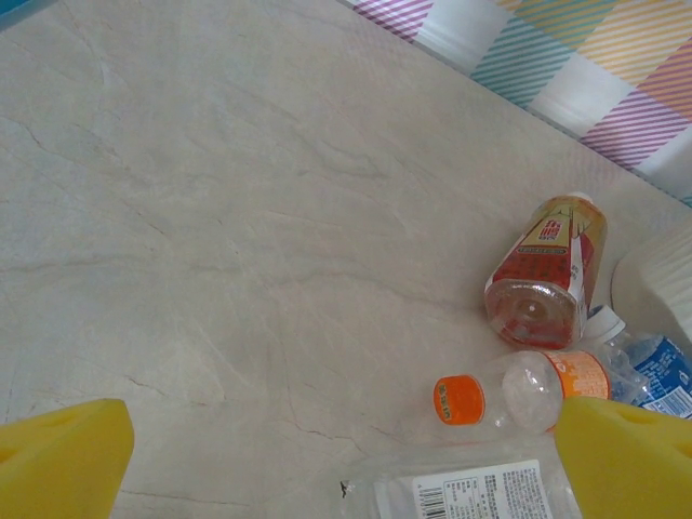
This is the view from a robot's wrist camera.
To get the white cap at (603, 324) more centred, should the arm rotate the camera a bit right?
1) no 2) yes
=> 2)
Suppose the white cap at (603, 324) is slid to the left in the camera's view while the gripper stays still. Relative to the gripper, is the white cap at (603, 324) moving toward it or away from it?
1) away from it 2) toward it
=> 2)
